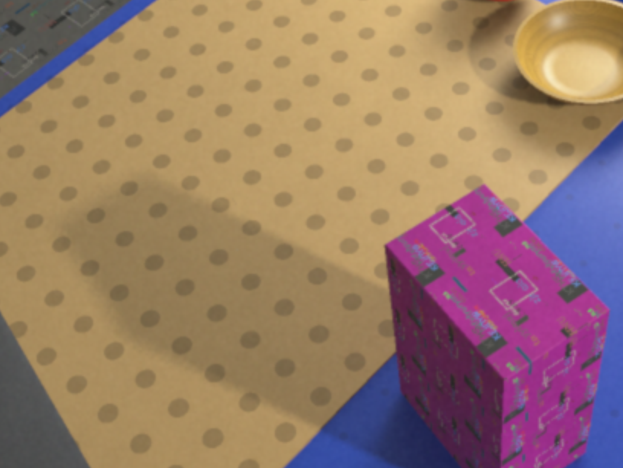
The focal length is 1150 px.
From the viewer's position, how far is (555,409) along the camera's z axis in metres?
0.62

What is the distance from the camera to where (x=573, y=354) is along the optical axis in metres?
0.58

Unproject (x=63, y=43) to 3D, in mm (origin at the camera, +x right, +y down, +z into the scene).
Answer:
(-430, -329, 1996)

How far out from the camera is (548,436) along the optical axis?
64.3 centimetres

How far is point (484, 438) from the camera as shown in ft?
2.06

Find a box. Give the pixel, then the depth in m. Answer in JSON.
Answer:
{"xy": [495, 344], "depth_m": 0.563}

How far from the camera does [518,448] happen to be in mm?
628

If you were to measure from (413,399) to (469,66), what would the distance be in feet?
0.97

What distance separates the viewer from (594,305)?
57.0cm

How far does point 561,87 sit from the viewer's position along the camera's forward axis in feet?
2.83

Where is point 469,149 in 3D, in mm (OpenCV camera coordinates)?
(117, -63, 845)

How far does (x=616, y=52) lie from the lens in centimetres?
87.9
